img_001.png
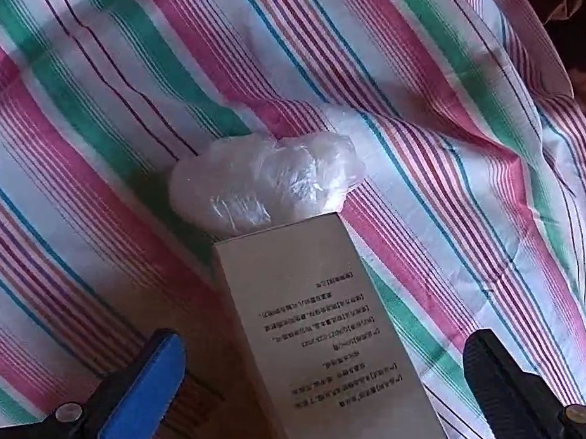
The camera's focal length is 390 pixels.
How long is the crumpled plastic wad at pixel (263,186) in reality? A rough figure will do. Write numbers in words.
Three inches
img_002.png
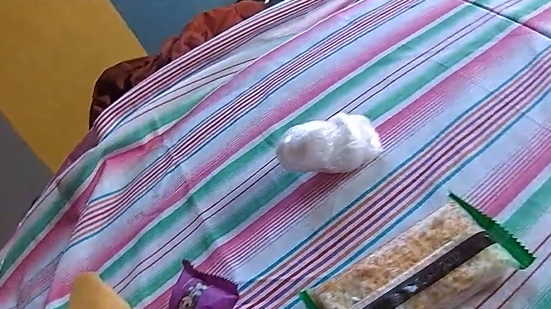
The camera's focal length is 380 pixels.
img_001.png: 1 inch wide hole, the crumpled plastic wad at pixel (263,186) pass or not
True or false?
False
